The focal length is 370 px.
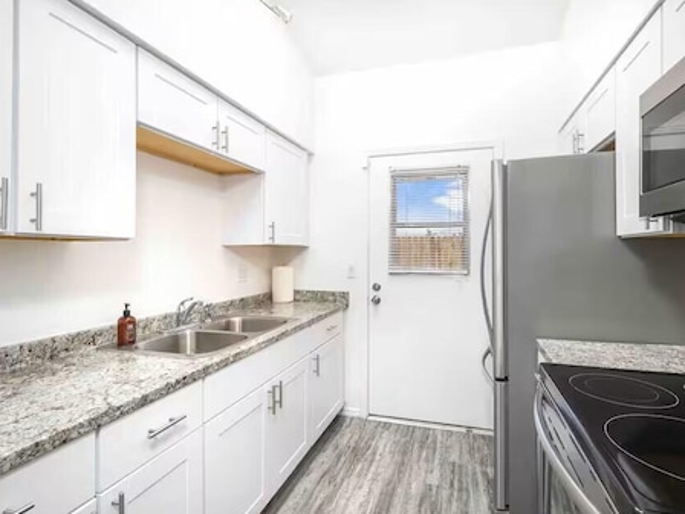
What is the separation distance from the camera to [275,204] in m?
2.66

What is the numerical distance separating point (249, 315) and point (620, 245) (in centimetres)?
209

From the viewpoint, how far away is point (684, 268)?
1494 millimetres

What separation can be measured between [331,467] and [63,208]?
196cm

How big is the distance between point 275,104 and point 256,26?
0.45m

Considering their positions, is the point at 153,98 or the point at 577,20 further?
the point at 577,20

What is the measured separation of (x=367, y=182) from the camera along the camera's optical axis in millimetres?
2994

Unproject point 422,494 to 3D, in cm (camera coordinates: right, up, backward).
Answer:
(45, -129, -203)

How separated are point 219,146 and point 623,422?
2.03 metres

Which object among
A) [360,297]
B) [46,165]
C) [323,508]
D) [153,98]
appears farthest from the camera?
[360,297]

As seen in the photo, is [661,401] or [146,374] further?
[146,374]

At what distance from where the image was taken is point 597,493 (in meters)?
0.70

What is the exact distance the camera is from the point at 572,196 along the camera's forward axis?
5.43 ft

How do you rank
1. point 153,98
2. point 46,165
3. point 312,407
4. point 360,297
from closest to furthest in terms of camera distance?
point 46,165
point 153,98
point 312,407
point 360,297

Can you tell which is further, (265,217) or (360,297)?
(360,297)

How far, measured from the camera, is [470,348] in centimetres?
273

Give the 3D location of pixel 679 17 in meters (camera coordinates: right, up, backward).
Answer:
(1.05, 0.74, -1.08)

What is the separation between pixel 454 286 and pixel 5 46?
2.57m

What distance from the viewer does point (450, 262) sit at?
2766 mm

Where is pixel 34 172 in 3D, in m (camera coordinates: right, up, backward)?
(-0.92, 0.26, -1.19)

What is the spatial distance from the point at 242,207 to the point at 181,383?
4.84 feet

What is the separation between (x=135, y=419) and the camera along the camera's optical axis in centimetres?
113

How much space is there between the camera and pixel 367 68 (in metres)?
2.98
